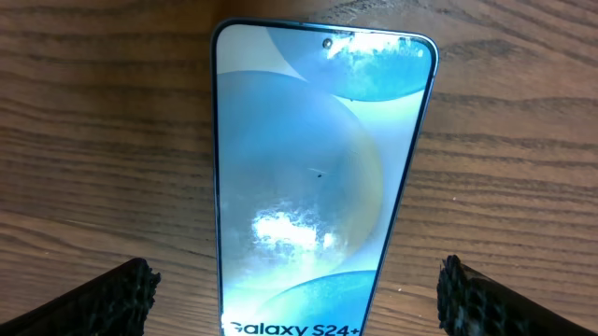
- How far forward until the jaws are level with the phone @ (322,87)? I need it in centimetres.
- 3.2 cm
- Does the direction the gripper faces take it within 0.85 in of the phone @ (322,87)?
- No
